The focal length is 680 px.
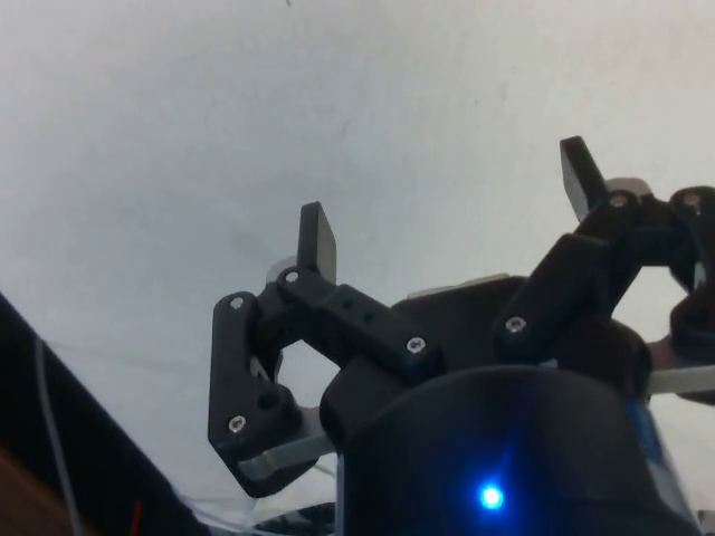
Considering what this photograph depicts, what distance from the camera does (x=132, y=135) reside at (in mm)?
439

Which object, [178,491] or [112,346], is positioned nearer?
[112,346]

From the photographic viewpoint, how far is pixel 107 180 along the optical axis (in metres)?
0.466

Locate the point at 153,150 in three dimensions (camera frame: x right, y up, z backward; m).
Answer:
(-0.135, 0.085, -0.447)

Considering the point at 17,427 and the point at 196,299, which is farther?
the point at 17,427

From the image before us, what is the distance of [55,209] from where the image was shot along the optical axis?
48.7 cm

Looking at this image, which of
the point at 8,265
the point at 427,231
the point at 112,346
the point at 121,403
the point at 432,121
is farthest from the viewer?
the point at 121,403

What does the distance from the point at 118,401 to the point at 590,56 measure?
0.526 metres

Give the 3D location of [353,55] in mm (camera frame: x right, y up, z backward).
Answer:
(-4, 130, -394)

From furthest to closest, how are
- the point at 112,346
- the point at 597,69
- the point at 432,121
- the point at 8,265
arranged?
the point at 112,346
the point at 8,265
the point at 432,121
the point at 597,69

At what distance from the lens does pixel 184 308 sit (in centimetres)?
56.7

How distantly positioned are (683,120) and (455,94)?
0.469 ft

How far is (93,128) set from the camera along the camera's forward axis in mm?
436

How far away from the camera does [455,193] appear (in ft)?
1.537

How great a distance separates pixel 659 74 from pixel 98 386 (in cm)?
54.3

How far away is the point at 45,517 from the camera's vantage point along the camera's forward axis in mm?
942

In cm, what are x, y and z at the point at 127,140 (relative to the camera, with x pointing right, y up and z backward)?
(-15.0, 9.1, -44.2)

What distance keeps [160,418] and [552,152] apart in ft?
1.549

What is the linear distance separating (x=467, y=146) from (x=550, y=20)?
0.092 meters

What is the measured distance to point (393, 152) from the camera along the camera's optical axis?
0.444 meters

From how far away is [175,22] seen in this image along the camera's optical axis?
382 mm

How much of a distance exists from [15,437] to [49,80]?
1.958 ft

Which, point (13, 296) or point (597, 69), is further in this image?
point (13, 296)
